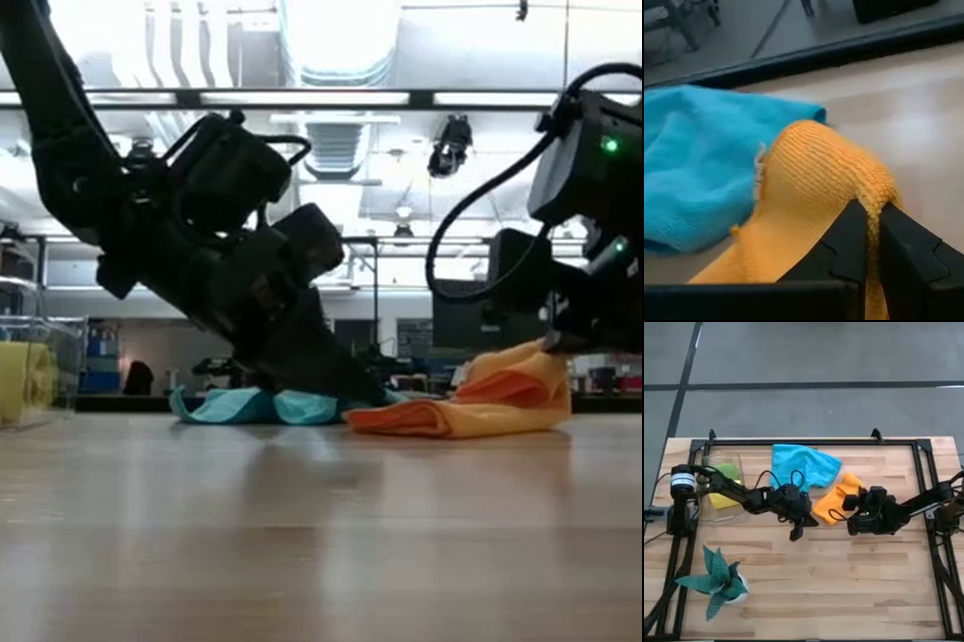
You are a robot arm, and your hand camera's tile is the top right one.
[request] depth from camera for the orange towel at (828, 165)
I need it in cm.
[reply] 13.0 centimeters.
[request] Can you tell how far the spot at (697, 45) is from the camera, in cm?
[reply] 335.2 centimeters.
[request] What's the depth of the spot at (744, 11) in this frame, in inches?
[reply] 143.7 inches.
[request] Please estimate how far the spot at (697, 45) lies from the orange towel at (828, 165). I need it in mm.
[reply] 3575 millimeters.
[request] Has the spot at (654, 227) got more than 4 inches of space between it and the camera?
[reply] Yes.
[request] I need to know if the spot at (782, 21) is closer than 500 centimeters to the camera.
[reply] Yes.
